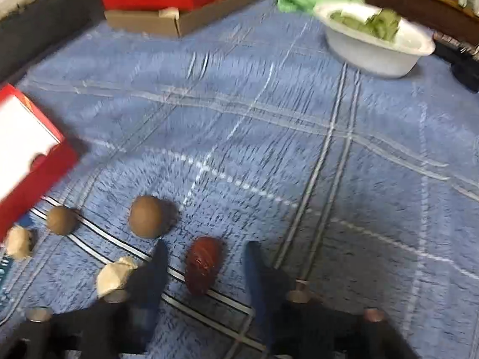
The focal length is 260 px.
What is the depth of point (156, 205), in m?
0.145
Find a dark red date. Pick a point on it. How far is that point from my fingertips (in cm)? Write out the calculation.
Where the fingertips would meet: at (206, 257), depth ≈ 12.9 cm
Dark red date: at (204, 264), depth ≈ 12.9 cm
Forward = object depth − fingertip depth = 12.9 − 12.9 = 0.0 cm
Right of the fingertips ≈ -0.1 cm
Down from the fingertips ≈ 0.3 cm
Total distance = √(forward² + right² + down²) = √(0.0² + (-0.1)² + 0.3²) = 0.3 cm
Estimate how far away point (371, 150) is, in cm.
16.5
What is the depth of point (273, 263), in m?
0.134
